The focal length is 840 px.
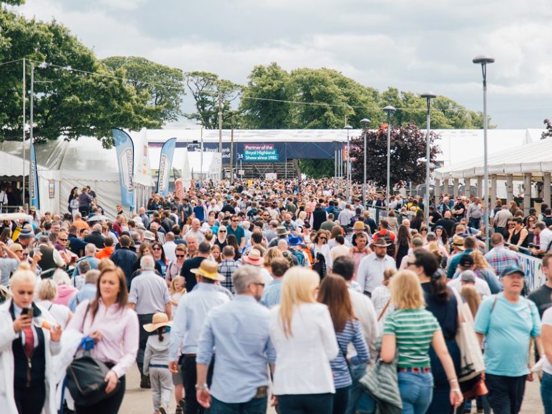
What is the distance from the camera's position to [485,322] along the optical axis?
6531 mm

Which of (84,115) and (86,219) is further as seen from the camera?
(84,115)

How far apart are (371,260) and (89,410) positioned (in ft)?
16.8

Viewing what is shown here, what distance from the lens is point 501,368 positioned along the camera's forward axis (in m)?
6.43

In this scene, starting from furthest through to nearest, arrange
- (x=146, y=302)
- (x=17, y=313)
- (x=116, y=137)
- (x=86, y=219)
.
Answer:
(x=116, y=137) → (x=86, y=219) → (x=146, y=302) → (x=17, y=313)

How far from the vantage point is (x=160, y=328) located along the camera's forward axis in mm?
8786

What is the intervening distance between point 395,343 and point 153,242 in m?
8.35

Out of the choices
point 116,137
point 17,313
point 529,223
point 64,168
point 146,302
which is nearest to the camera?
point 17,313

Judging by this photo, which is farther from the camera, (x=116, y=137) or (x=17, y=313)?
(x=116, y=137)

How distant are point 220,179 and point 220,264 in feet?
192

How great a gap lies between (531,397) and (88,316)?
5.51 metres

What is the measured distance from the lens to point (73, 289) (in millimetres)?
8729

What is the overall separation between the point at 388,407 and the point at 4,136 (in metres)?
37.7

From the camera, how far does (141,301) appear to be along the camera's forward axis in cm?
929

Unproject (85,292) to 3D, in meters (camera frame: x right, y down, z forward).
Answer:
(-1.84, 0.83, 8.14)

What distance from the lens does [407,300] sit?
5.53 m

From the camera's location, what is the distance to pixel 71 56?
4160 centimetres

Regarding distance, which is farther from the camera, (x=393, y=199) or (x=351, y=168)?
(x=351, y=168)

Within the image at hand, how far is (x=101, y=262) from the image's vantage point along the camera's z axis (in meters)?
8.87

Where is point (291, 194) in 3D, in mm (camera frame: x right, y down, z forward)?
(814, -675, 43846)

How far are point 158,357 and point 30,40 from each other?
107 ft

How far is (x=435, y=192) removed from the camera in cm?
4052

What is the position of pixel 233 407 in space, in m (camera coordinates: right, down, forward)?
(-0.28, 1.33, 5.57)
